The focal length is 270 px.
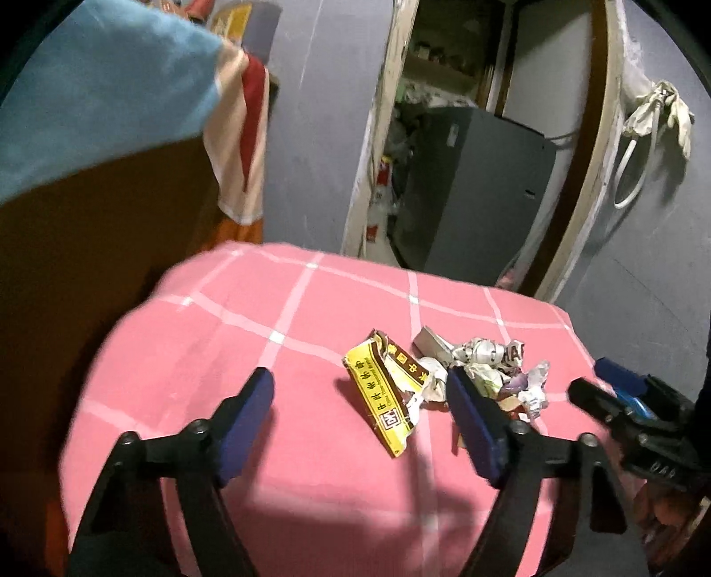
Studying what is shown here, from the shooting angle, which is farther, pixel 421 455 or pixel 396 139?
pixel 396 139

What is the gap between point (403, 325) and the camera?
0.763 feet

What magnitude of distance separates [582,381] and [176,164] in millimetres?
360

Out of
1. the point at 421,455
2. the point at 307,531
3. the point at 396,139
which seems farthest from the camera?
the point at 396,139

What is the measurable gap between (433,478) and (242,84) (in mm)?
439

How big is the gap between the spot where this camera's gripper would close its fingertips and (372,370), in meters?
0.015

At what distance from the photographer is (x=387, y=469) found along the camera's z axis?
0.407 feet

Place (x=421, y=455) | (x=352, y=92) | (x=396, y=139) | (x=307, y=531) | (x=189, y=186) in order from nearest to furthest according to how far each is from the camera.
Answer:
(x=307, y=531) → (x=421, y=455) → (x=189, y=186) → (x=352, y=92) → (x=396, y=139)

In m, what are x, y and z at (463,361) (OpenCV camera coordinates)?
(0.075, 0.045, 0.180)

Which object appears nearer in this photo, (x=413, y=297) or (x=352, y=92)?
(x=413, y=297)

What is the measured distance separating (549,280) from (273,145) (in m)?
0.940

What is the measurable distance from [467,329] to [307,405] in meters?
0.176

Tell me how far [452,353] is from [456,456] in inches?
2.85

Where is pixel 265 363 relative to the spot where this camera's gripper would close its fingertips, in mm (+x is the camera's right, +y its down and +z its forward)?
(-56, 5, 28)

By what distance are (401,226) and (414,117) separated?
2.040ft

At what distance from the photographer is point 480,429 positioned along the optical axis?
7.2 cm

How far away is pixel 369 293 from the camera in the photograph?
0.254 meters

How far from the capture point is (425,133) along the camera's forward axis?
3.662 feet

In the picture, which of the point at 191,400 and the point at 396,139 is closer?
the point at 191,400

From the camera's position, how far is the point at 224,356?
5.84 inches

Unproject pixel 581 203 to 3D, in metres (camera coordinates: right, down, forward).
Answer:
(0.725, -0.310, 0.617)

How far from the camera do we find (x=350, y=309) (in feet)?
0.744

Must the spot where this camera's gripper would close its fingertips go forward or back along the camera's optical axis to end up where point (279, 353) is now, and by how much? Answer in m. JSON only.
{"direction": "forward", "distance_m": 0.037}

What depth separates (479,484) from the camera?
0.120 m

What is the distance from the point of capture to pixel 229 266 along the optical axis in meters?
0.217

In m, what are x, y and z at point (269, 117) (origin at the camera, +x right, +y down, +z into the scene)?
(-0.185, -0.383, 0.460)

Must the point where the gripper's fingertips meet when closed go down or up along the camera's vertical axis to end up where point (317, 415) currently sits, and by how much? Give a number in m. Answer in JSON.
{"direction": "down", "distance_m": 0.030}
